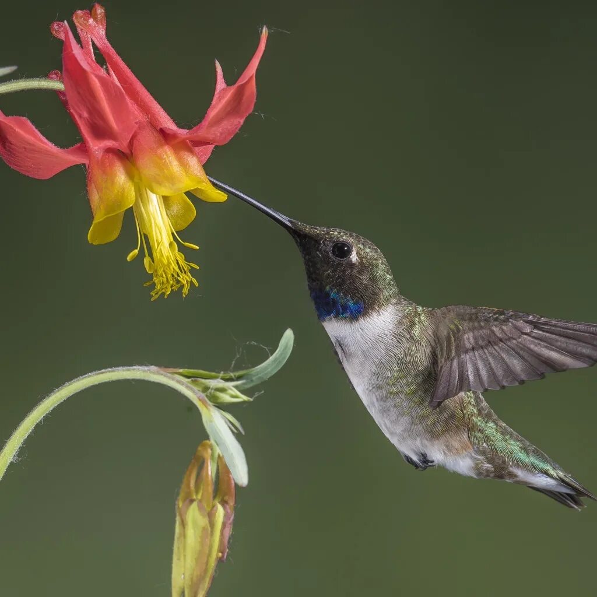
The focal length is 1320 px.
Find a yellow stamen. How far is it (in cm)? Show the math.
Position in the image: (160, 246)
Opposite edges: (139, 185), (183, 295)
Size in the image = √((183 − 139)² + (295 − 185)²) = 118 px
Real size ≈ 1.7 cm
Depth = focal length × real size / size in the image = 1320 × 1.7 / 118 = 19.0 cm
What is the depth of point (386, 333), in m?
0.230
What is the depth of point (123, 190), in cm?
18.4
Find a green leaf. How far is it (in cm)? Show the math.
Position in the image: (249, 373)
Opposite edges: (169, 372), (291, 351)
Size in the image = √((291 − 169)² + (372 − 351)²) = 124 px
Real size ≈ 1.7 cm
Depth = focal length × real size / size in the image = 1320 × 1.7 / 124 = 18.1 cm
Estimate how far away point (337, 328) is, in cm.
22.7
